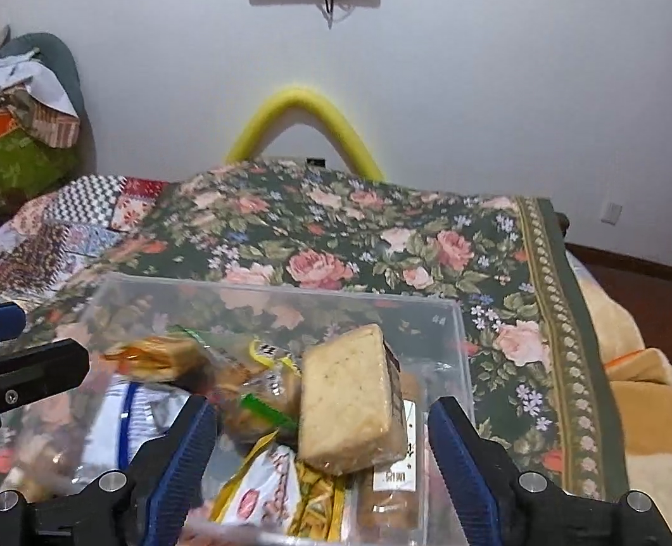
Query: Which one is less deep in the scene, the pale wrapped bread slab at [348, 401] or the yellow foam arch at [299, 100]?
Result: pale wrapped bread slab
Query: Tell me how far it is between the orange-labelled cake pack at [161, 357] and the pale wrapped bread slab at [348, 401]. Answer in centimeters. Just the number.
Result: 11.2
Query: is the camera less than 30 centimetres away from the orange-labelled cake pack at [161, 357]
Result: yes
